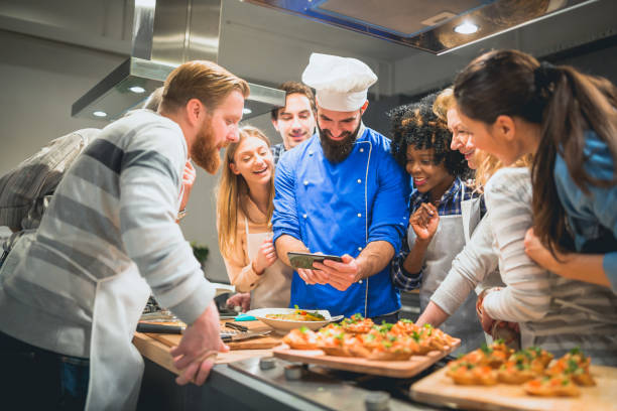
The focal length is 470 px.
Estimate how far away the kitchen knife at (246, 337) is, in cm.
143.8
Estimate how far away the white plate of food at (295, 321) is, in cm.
161.1
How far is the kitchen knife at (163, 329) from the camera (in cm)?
151.7
